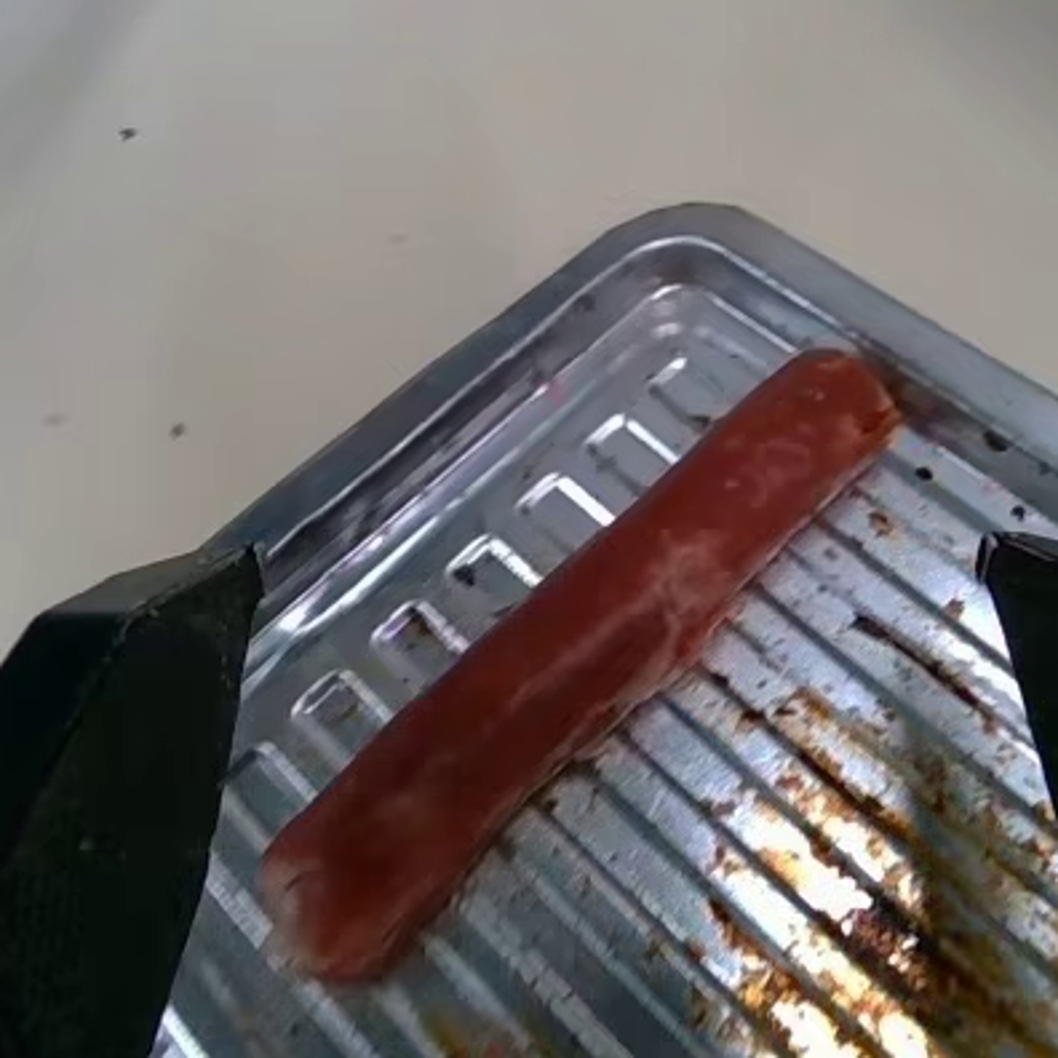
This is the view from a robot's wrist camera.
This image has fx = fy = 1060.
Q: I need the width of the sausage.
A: 2 centimeters.
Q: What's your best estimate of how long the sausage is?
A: 10 centimeters.
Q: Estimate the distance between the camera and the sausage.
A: 11 centimeters.
